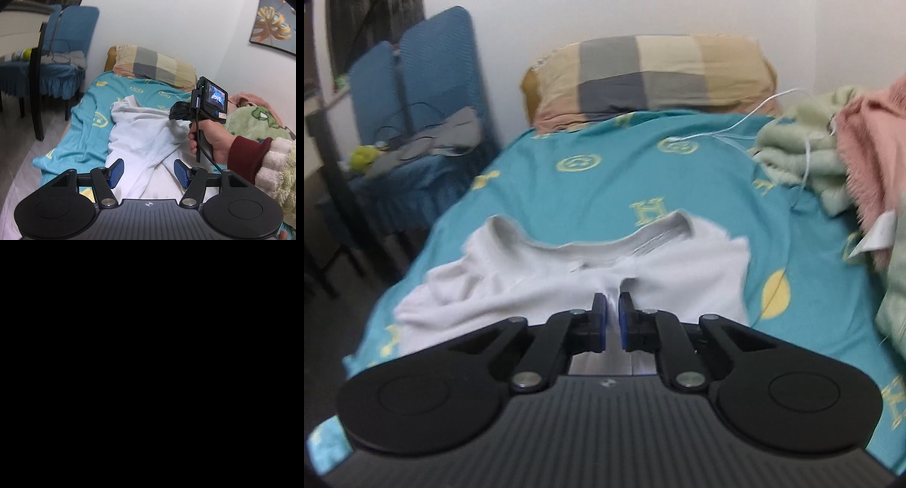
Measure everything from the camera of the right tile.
Comparing how far pixel (418,40) and the teal sheet located at (605,176) are from the camera, the nearer is the teal sheet located at (605,176).
The distance from the camera to the blue chair located at (417,183) is 66.9cm.
The real-world distance between the teal sheet located at (605,176) and the blue chair located at (417,183) is approximately 61.3cm.
Checking pixel (489,145) against pixel (706,129), the one with less depth is pixel (706,129).
